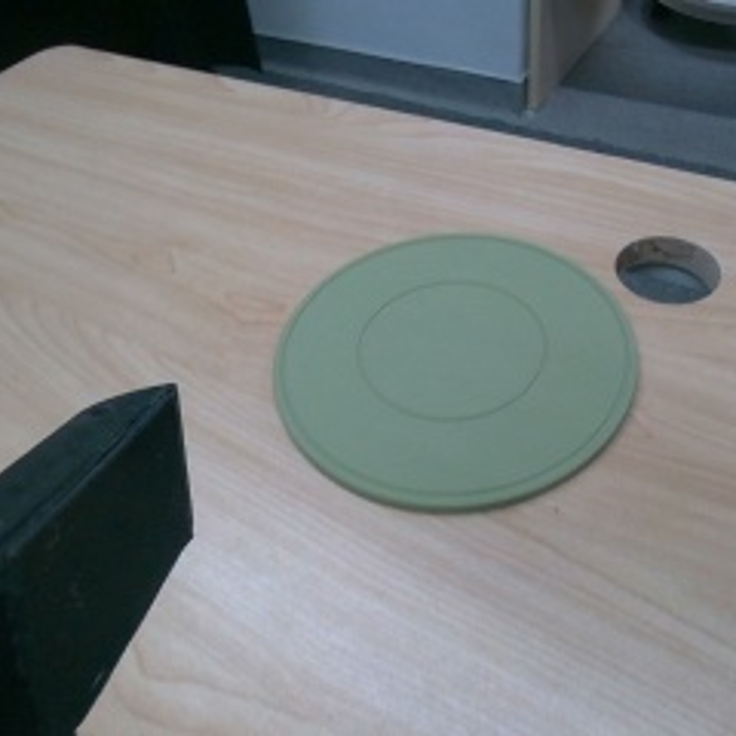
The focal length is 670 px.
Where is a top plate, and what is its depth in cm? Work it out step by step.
Position in the image: (458, 351)
Opposite edges: (277, 374), (636, 374)
Size in pixels = 636 - 277 = 359 px
Physical size ≈ 15.7 cm
Depth = focal length × physical size / size in pixels = 670 × 15.7 / 359 = 29.3 cm
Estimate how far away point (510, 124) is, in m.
1.513
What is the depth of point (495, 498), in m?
0.249
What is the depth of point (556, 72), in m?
1.579
